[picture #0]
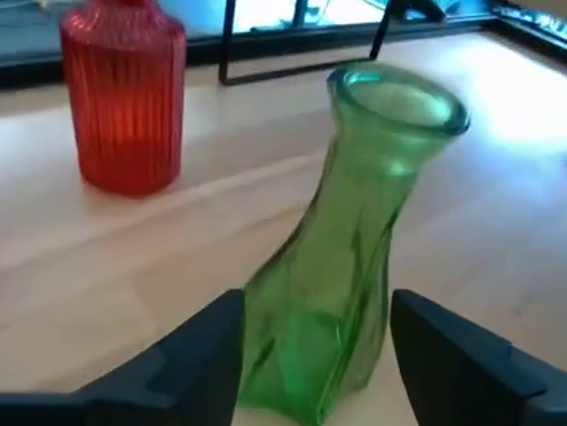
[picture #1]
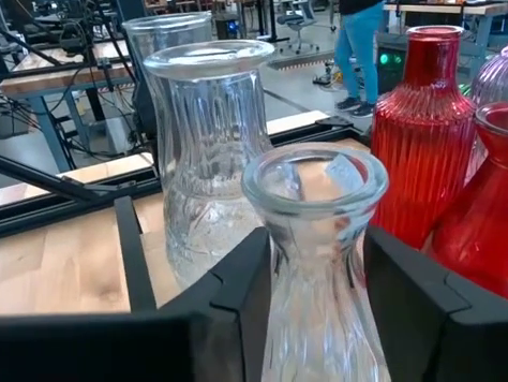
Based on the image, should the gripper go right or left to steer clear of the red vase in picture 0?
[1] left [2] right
[2]
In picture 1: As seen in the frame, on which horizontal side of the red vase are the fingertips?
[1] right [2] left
[2]
